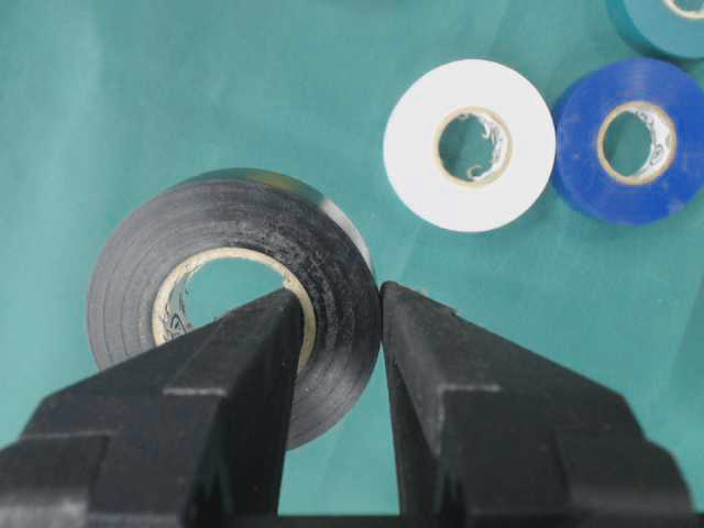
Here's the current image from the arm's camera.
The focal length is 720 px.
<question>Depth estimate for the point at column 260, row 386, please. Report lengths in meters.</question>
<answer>0.110 meters</answer>
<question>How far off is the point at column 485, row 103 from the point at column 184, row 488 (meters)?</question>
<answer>0.264 meters</answer>
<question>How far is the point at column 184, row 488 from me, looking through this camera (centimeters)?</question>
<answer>7.4 centimeters</answer>
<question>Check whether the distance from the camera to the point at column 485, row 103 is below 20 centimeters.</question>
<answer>no</answer>
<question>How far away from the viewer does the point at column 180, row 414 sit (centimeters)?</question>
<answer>8.4 centimeters</answer>
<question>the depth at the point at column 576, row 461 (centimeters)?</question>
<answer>7.8 centimeters</answer>
